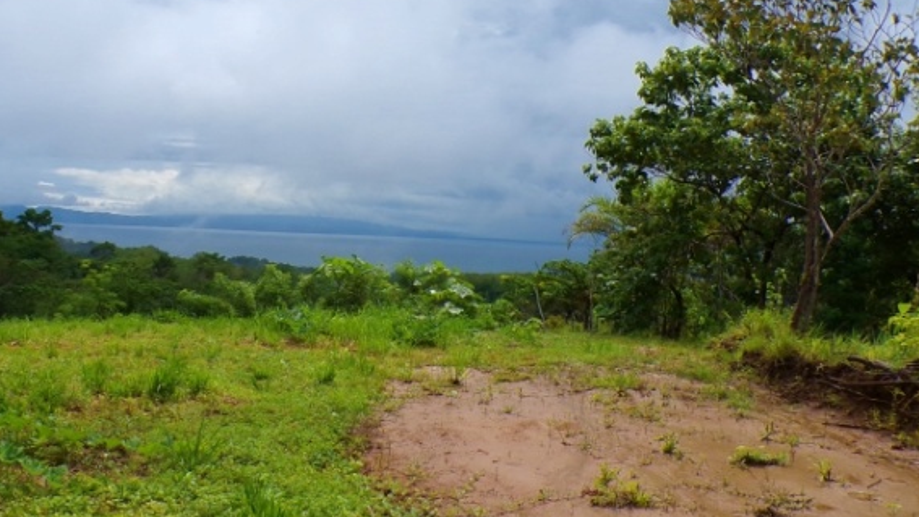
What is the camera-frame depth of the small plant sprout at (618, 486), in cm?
418.2
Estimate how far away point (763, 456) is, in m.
4.81
